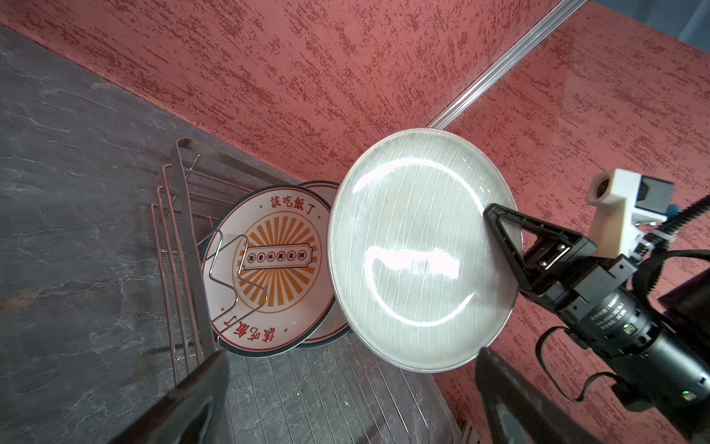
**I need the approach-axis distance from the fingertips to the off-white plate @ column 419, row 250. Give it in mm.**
It's 144 millimeters.

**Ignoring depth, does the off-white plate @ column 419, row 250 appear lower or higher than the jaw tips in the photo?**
The off-white plate @ column 419, row 250 is higher in the photo.

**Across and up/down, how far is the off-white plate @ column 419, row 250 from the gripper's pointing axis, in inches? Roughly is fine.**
It's 3 inches right and 2 inches down in the gripper's frame.

